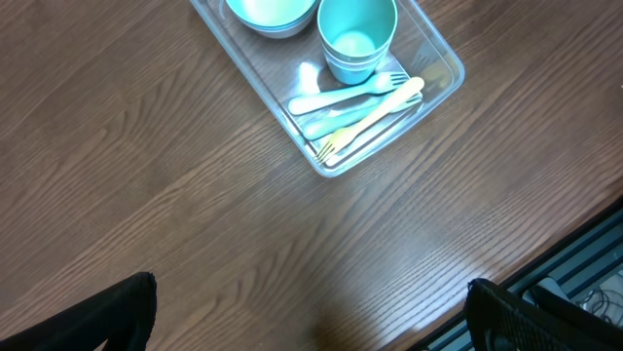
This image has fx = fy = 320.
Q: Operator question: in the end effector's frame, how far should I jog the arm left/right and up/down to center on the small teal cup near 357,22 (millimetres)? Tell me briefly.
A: It's 51 millimetres right and 71 millimetres up.
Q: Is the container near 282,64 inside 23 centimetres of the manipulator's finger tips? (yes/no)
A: no
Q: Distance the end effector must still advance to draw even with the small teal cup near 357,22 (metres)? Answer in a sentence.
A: To be level with the small teal cup near 357,22, the gripper must still advance 0.327 metres.
